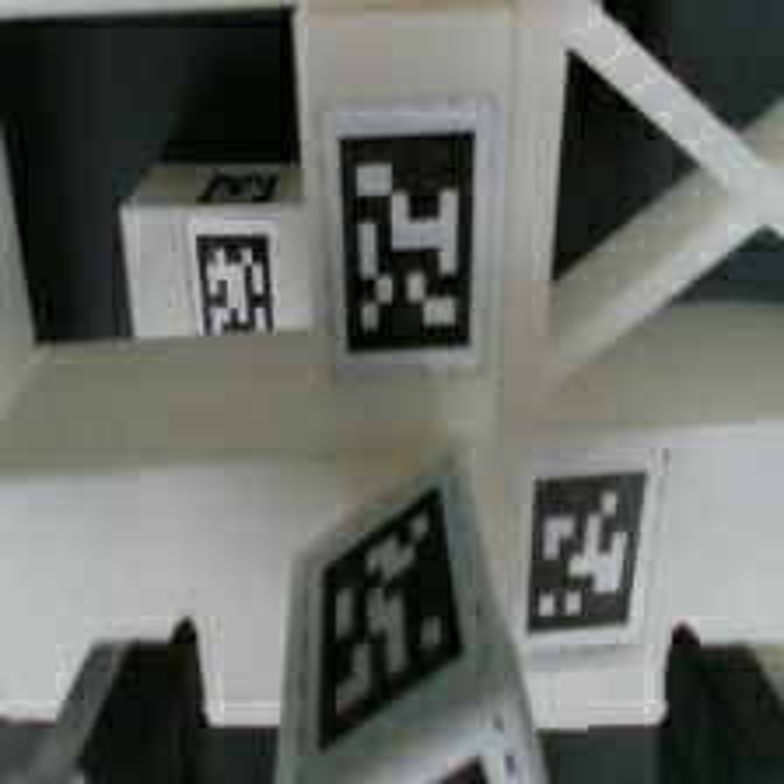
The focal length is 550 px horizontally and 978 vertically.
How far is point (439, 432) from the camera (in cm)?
9.5
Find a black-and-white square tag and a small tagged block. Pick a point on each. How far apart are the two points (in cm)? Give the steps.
Black-and-white square tag: at (407, 197), depth ≈ 8.4 cm
Small tagged block: at (400, 666), depth ≈ 7.2 cm
Difference in the image plane ≈ 3.7 cm
Depth difference = 8.4 − 7.2 = 1.2 cm
Straight-line distance = √(difference in the image plane² + depth difference²) = √(3.7² + 1.2²) = 3.9 cm
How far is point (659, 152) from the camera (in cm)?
18.3
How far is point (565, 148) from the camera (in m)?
0.182
